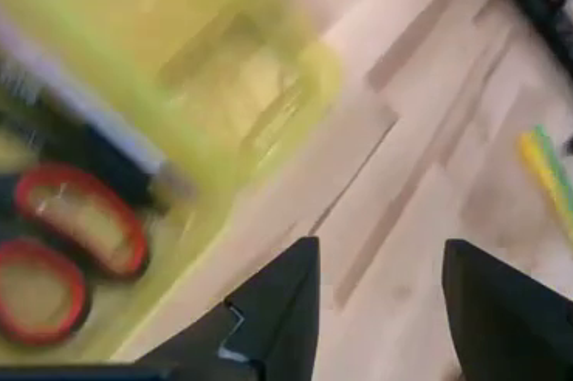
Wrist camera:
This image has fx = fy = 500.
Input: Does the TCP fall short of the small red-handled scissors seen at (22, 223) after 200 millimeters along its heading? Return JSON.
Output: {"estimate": false}
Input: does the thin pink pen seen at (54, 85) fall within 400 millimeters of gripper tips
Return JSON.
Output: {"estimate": true}
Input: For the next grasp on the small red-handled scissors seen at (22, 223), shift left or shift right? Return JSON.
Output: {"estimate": "left"}
